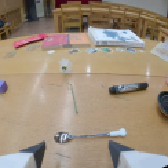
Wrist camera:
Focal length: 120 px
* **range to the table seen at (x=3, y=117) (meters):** 0.25
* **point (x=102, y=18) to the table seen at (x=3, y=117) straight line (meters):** 2.45
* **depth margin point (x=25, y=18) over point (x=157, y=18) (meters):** 2.45
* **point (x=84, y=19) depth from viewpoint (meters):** 2.97
